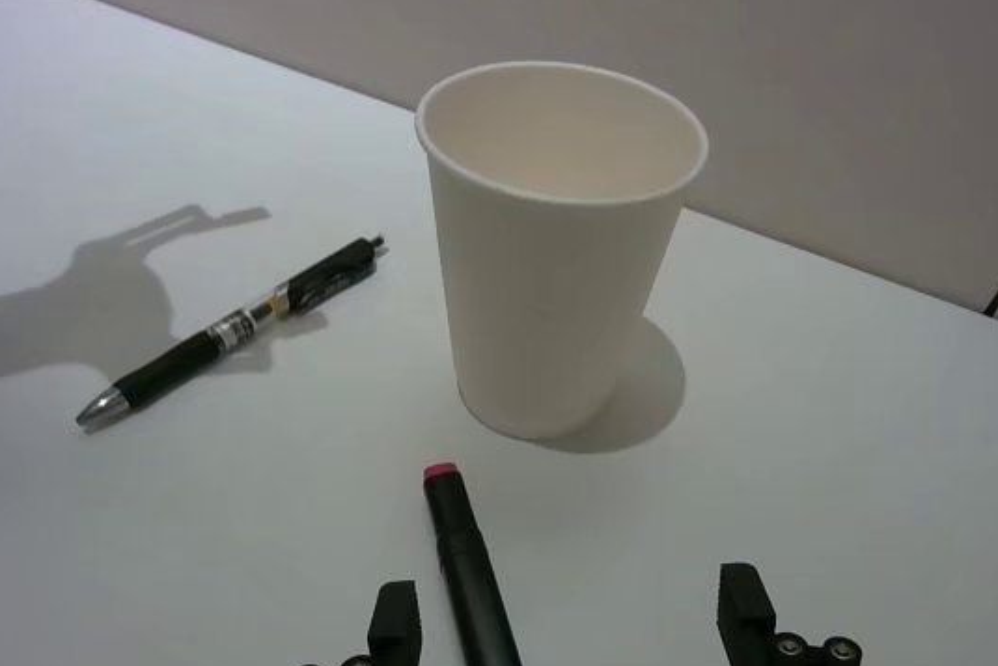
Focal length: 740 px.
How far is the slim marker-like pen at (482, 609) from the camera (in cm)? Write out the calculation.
Physical size ~ 1.5 cm
Opposite edges: (454, 618), (502, 604)
Apparent size = sqrt((502 - 454)**2 + (618 - 604)**2) = 50 px
Depth = focal length * physical size / apparent size = 740 * 1.5 / 50 = 22.2 cm
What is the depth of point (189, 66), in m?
0.461
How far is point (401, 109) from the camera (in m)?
0.454
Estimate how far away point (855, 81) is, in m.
0.323
